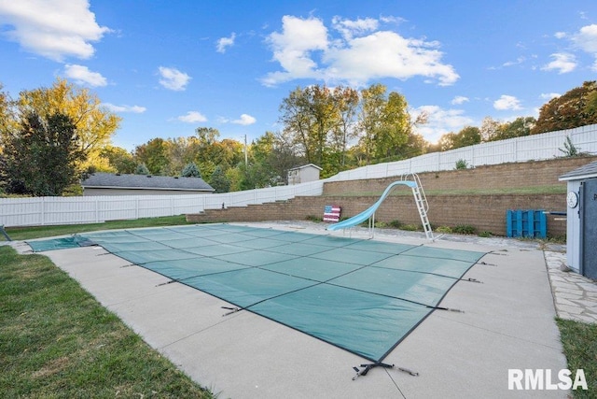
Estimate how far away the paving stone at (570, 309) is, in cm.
291.6
